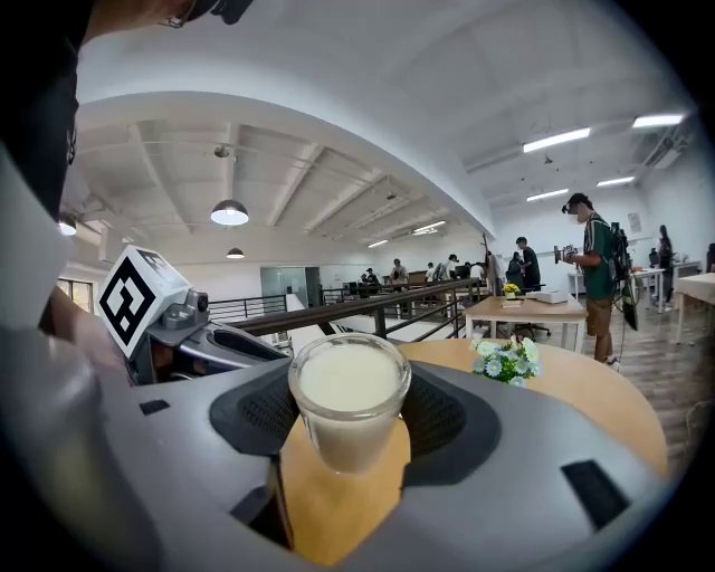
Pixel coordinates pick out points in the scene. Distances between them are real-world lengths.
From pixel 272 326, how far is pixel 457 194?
3.007m

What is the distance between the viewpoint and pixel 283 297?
6.321 m

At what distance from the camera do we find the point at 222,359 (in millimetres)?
116

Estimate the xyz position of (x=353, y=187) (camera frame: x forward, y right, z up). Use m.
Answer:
(4.180, -0.031, 2.542)

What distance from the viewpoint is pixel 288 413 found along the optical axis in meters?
0.070

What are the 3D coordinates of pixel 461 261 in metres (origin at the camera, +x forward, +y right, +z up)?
(5.708, 4.014, 0.756)

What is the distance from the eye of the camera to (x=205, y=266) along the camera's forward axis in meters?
4.680

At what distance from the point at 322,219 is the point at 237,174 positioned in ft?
10.091

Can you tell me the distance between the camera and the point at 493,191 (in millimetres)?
3789

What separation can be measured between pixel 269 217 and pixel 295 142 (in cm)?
339.5

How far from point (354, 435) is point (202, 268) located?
6.938m

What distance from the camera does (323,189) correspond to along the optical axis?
427.7cm

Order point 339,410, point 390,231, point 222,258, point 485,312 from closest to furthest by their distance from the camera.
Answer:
point 339,410 → point 485,312 → point 222,258 → point 390,231

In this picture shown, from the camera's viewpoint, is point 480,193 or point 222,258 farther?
point 222,258

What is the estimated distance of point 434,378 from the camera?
6.5 cm

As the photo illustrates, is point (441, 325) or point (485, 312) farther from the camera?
point (441, 325)

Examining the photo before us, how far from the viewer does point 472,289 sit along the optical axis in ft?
8.516

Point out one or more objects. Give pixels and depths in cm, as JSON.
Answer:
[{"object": "cup", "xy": [349, 403], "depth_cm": 6.3}]
